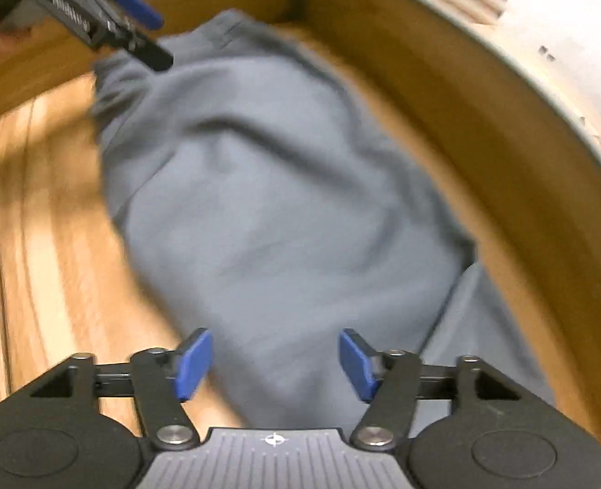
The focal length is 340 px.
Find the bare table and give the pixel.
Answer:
[47, 230]

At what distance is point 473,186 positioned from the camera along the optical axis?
260mm

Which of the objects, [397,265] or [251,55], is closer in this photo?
[397,265]

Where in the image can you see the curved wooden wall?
[514, 185]

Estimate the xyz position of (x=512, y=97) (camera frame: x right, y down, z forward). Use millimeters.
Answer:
(153, -108, 195)

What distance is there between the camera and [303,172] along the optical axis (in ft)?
0.806

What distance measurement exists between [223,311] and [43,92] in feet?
1.185

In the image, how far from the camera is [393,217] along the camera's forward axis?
239mm

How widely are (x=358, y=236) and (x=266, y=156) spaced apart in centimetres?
9.1

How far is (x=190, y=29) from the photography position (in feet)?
1.165

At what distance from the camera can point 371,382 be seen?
0.087m

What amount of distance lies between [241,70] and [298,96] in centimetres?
6.2

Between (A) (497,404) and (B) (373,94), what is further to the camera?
(B) (373,94)

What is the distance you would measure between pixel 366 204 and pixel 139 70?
24.3 centimetres

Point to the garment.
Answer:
(266, 203)

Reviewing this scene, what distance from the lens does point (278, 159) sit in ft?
0.815

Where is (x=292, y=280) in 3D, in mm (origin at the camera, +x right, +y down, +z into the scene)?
(-5, 22, 203)

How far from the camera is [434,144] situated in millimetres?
282

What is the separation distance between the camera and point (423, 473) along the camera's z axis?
45 millimetres

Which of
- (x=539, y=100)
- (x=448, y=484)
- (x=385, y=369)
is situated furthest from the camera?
(x=539, y=100)
